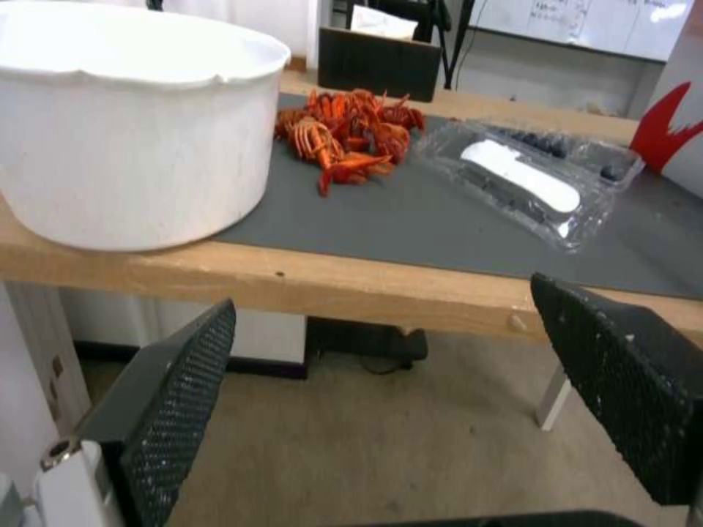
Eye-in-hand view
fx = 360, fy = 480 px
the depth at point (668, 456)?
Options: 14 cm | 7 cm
7 cm
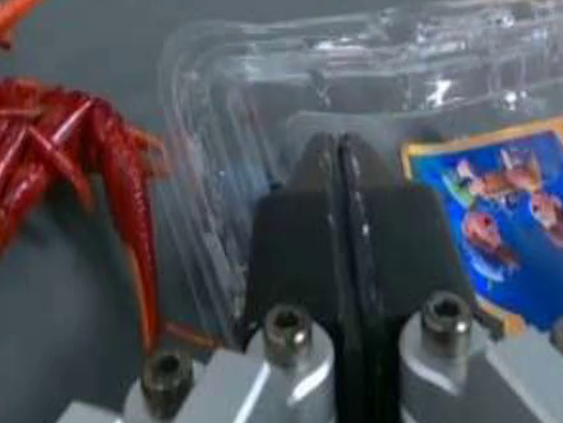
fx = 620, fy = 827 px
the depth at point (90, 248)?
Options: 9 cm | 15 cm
15 cm
